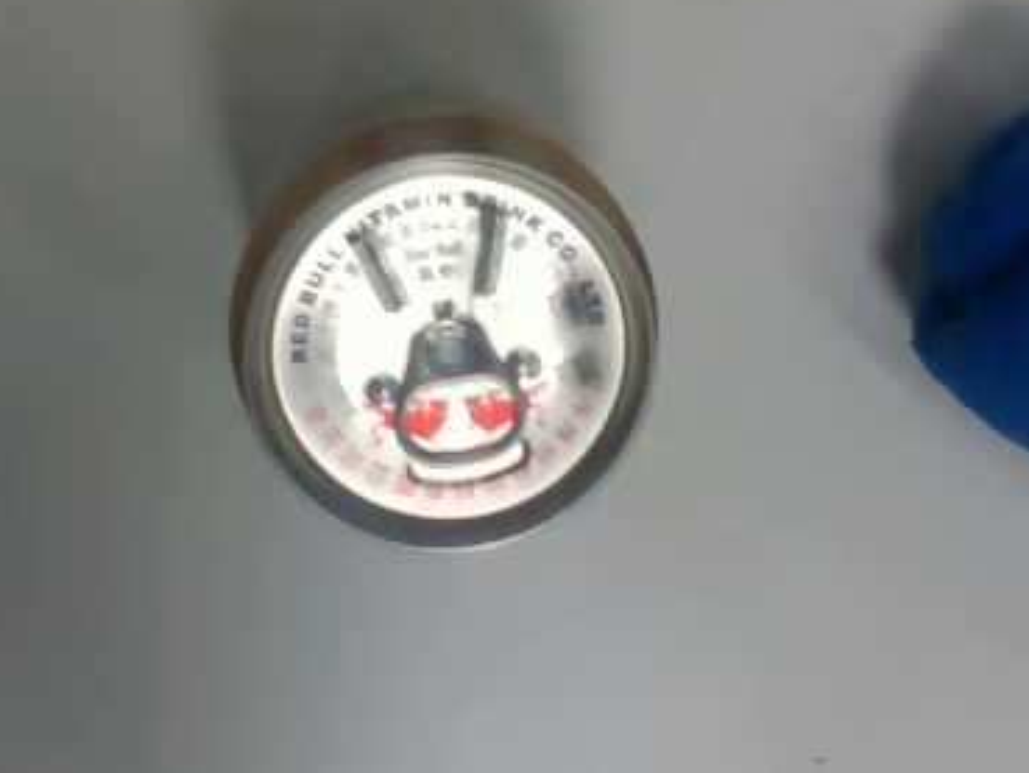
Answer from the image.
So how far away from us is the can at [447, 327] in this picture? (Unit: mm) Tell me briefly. 242 millimetres from the camera.
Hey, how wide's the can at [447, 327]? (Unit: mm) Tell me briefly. I'd say 61 millimetres.
